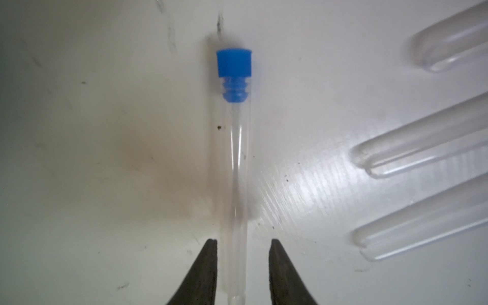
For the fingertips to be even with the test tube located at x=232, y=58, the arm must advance 2.1 centimetres.
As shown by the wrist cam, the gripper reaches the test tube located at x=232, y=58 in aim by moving up.
